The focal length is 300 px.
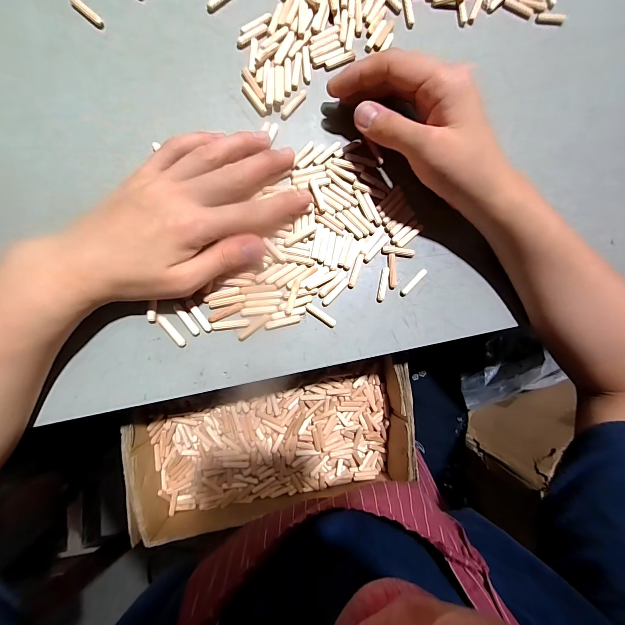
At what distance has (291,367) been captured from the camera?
0.834 feet

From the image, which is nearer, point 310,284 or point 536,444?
point 310,284

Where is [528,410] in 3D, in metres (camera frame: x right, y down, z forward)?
(0.429, 0.195, 0.585)

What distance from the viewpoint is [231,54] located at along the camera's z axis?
259 millimetres

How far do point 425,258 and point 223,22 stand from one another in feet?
0.869

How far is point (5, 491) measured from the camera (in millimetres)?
556

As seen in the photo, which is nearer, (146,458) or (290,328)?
(290,328)

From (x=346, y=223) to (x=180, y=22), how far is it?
8.47 inches

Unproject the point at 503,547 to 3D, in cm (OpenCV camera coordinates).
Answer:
(14.7, 17.9, 22.6)

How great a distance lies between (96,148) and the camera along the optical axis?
0.245 meters

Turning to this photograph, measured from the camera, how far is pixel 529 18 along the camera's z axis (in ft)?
0.955

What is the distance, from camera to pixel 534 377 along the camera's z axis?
23.46 inches

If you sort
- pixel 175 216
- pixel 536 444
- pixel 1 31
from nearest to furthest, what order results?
pixel 175 216 < pixel 1 31 < pixel 536 444

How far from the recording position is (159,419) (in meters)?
0.346

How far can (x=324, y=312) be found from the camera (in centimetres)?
25.8

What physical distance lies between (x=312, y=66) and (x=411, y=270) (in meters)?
0.197

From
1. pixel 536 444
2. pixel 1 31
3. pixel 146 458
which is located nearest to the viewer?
pixel 1 31

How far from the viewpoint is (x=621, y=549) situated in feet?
0.602

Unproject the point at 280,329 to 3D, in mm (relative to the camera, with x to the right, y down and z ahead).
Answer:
(-26, 14, 254)

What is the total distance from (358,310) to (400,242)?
71 millimetres

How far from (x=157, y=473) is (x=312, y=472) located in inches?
7.06

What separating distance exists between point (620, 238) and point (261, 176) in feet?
1.165
